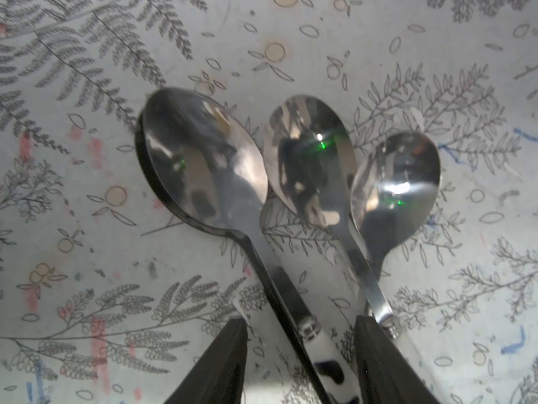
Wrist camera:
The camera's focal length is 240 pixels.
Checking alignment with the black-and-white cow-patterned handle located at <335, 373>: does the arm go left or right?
right

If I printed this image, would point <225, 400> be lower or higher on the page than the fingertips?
lower

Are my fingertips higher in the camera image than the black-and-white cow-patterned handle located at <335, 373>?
yes

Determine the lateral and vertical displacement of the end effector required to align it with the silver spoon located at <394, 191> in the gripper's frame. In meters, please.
right: 0.037; up: 0.046

